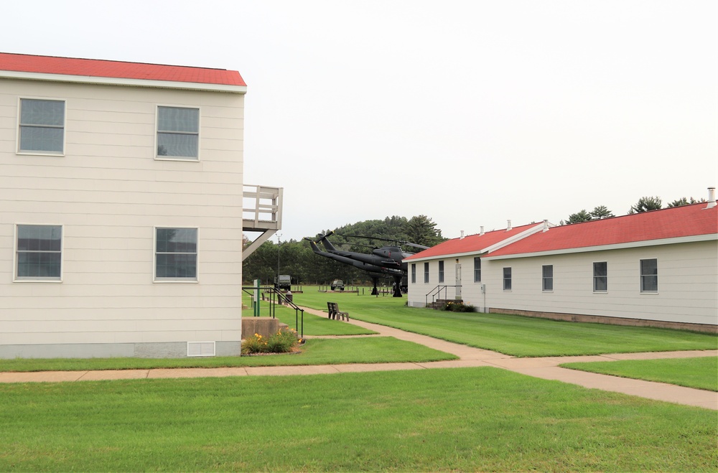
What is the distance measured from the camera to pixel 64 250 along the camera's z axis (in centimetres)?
1299

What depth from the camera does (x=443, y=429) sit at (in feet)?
22.7

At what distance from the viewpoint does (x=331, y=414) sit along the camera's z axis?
7.81 m

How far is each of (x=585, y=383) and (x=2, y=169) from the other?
1255cm

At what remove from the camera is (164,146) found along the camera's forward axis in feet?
44.7

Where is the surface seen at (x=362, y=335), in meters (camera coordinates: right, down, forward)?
(0.10, 3.07, 18.53)

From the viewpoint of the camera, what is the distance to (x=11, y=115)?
1309 cm

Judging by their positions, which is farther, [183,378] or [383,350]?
[383,350]

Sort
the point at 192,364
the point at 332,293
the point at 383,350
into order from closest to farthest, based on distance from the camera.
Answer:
the point at 192,364 < the point at 383,350 < the point at 332,293

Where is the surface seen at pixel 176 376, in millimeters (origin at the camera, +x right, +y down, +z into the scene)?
(-3324, 2547, 10867)

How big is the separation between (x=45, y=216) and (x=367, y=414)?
9.16 metres

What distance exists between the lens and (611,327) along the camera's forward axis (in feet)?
72.2

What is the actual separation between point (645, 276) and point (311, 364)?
15327mm

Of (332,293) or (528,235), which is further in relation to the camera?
(332,293)

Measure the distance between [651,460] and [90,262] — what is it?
11.5 metres

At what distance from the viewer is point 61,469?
566 centimetres

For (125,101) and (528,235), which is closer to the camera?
(125,101)

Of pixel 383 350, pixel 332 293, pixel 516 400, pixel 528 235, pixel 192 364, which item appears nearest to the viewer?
pixel 516 400

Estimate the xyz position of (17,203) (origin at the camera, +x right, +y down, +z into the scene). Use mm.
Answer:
(-7407, -717, 12961)

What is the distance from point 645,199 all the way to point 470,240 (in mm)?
41781

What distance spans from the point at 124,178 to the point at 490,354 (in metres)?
9.33

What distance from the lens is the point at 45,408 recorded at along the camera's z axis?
26.5ft

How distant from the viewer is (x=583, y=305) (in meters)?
25.2
